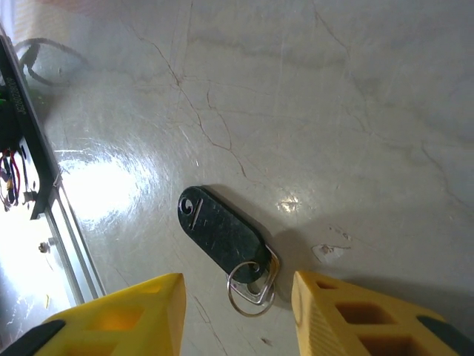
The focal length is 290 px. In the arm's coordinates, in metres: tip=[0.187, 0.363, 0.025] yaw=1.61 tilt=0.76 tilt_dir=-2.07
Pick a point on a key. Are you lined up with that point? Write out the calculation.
Key: at (219, 233)
Going straight down, the gripper lands at: (257, 277)
Gap right in the picture ~ -0.018 m
Gap up in the picture ~ 0.013 m
Picture right, in the arm's axes = (cos(yaw), sin(yaw)) = (cos(1.61), sin(1.61)) = (-0.039, 0.999)
Picture up, in the arm's axes = (-sin(yaw), cos(yaw)) = (-0.999, -0.039)
Move = gap right * picture right + gap up * picture up = -0.018 * (-0.039, 0.999) + 0.013 * (-0.999, -0.039) = (-0.012, -0.018) m
Target = tip + move = (0.187, 0.363) + (-0.012, -0.018) = (0.175, 0.345) m
Distance to move = sqrt((-0.012)**2 + (-0.018)**2) = 0.022 m
Lined up (within 0.02 m)? 0.022 >= 0.02, so no
